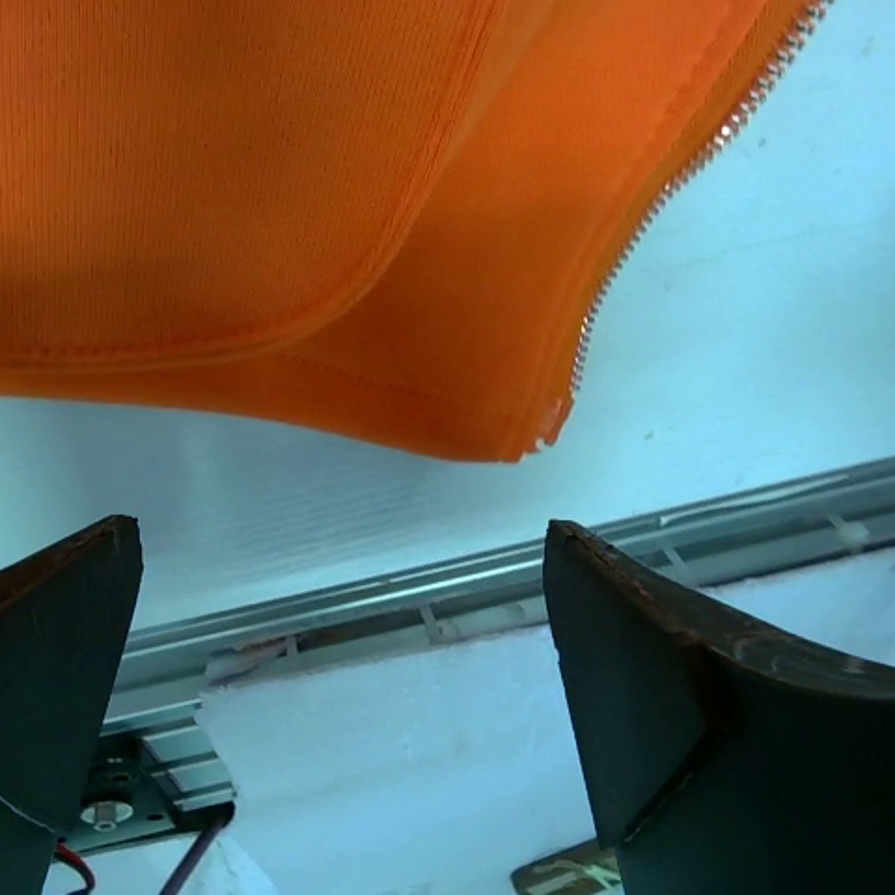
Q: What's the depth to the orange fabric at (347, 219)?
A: The distance from the camera to the orange fabric is 11.6 centimeters.
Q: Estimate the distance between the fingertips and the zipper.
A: From the fingertips, the distance to the zipper comes to 10.1 centimeters.
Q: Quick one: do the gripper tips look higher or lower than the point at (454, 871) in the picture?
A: The gripper tips are higher in the picture.
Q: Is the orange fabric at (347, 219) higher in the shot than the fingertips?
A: Yes.
